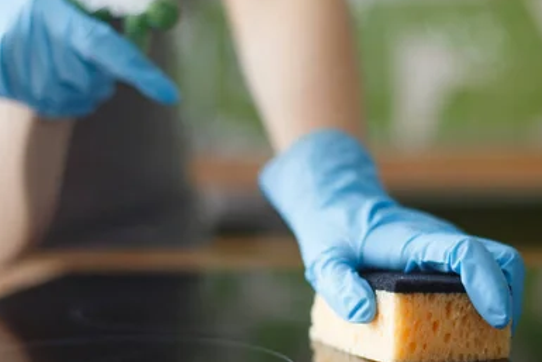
what depth is the yellow sponge at (414, 324) at
Answer in cm.
74.4cm
How far is the blue rubber glove at (24, 35) to the yellow sponge at (414, 324) in cm?
32.6cm
